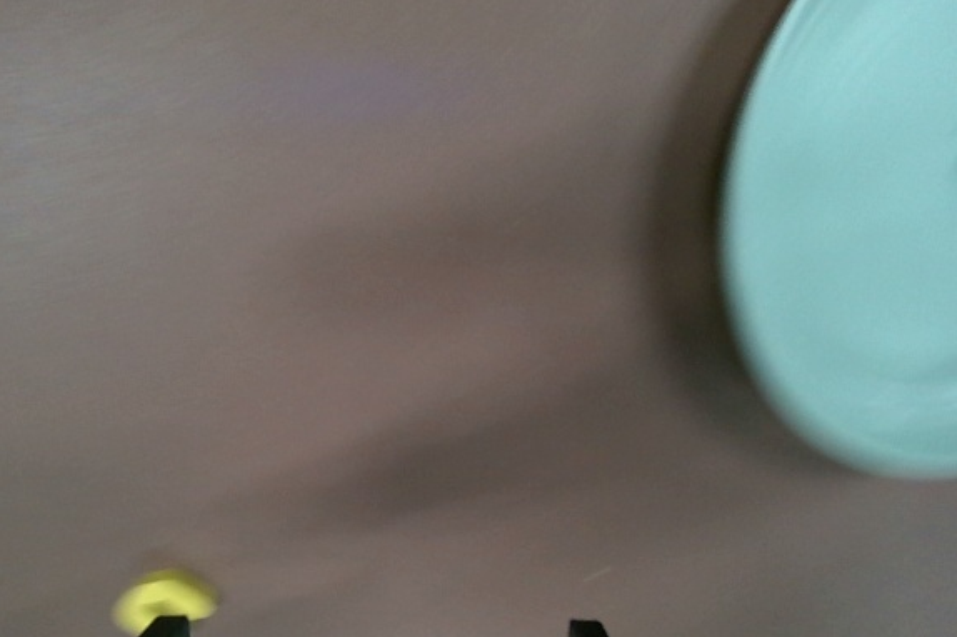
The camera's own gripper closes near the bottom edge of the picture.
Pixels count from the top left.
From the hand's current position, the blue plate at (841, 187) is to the right.
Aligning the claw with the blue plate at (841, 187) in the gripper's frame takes 0.147 m to the right and 0.123 m up.
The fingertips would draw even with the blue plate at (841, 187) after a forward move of 0.058 m.
